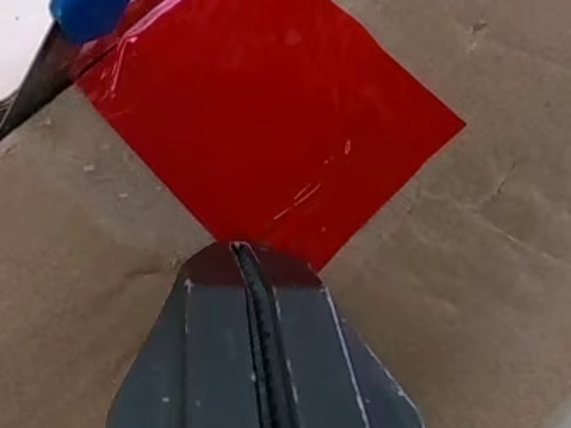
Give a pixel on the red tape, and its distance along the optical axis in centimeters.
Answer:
(264, 106), 11.2 centimeters

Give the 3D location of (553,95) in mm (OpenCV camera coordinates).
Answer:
(44, -20, 120)

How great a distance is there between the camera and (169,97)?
110 millimetres

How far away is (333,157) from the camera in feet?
0.364

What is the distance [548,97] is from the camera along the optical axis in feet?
0.392

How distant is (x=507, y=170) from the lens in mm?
114

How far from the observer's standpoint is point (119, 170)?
104mm

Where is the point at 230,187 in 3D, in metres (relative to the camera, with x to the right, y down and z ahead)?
(-0.009, -0.004, 0.107)

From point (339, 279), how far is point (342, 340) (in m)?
0.032

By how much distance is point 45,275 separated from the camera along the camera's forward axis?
0.096m

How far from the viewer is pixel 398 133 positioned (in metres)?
0.114

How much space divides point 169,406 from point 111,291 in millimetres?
40

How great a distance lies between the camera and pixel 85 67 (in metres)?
0.109

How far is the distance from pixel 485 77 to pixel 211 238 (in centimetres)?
5.4

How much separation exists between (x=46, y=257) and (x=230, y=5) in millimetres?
54
